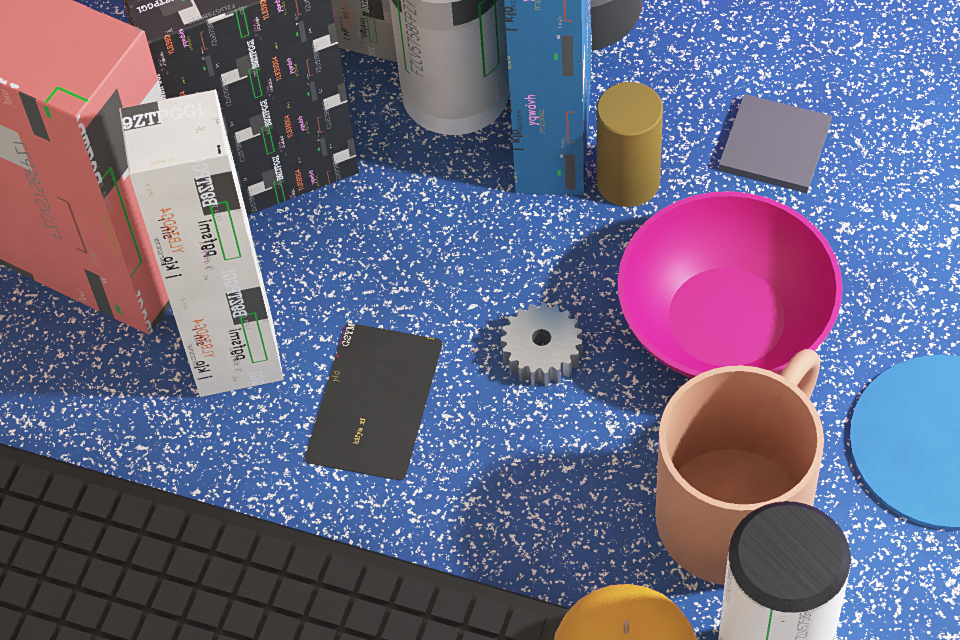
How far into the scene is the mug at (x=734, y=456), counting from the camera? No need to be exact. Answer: about 114 cm
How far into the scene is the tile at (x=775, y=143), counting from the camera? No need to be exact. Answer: about 123 cm
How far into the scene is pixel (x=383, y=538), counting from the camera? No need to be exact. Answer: about 113 cm
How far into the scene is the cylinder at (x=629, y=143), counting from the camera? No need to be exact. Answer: about 117 cm
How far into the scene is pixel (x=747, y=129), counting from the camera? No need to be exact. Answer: about 124 cm
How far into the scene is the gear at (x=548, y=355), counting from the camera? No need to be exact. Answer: about 116 cm
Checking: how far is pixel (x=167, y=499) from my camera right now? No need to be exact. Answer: about 113 cm
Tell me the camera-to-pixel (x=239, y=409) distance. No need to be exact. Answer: about 117 cm
